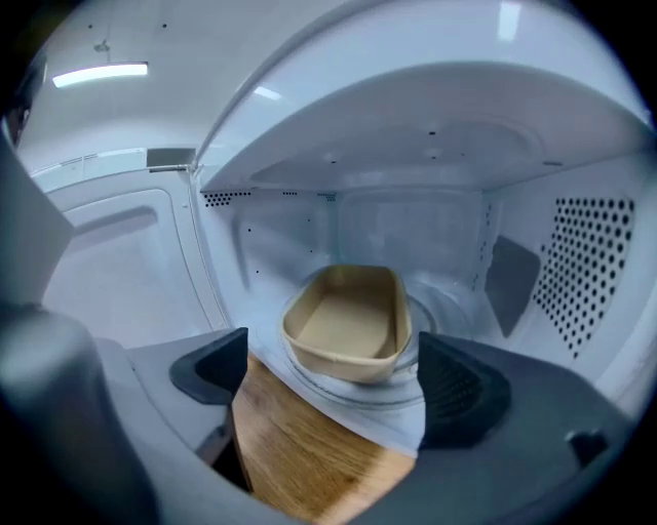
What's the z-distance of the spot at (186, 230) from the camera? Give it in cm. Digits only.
31.7
